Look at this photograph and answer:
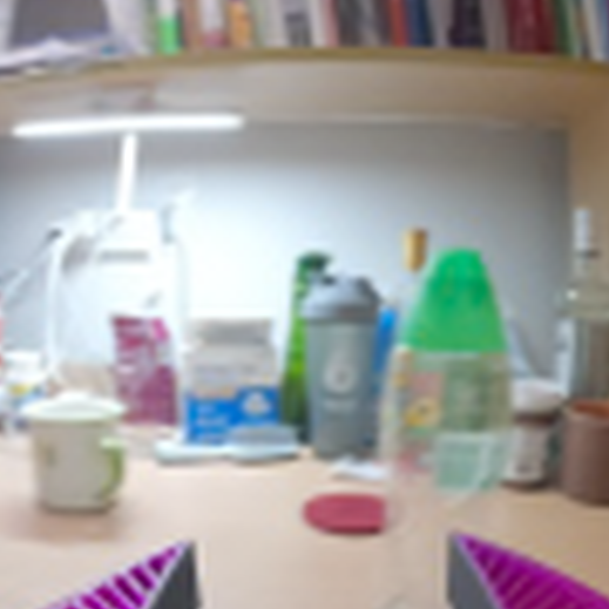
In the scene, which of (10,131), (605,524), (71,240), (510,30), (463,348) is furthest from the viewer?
(71,240)

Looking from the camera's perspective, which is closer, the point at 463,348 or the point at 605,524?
the point at 463,348

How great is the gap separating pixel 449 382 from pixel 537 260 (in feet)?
2.536

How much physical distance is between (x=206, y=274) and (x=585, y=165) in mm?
623

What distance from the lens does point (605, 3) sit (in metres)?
0.562

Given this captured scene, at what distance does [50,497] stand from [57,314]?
22.53 inches

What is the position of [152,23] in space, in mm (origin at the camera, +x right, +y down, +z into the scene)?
(-191, -350, 664)

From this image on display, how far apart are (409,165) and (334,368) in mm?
429

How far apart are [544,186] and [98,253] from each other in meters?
0.780

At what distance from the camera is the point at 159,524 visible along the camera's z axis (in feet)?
1.600

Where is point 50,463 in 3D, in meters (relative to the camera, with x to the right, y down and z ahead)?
(-0.229, 0.142, 0.486)

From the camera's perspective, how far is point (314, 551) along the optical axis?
0.442m

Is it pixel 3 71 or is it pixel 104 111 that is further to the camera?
pixel 104 111

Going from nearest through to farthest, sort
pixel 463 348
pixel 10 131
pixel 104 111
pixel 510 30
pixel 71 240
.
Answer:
pixel 463 348
pixel 510 30
pixel 104 111
pixel 10 131
pixel 71 240

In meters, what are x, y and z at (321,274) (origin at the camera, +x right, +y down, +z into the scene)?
(0.022, -0.039, 0.761)

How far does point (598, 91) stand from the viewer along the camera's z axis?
622 millimetres

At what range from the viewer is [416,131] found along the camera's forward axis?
3.116 ft

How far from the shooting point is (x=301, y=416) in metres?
0.776

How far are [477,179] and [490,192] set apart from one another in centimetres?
3.2

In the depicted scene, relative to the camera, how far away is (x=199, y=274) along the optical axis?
0.986m

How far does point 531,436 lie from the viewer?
1.882 ft

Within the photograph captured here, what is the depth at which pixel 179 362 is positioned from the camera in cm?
77.9

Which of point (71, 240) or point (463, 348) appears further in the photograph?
point (71, 240)
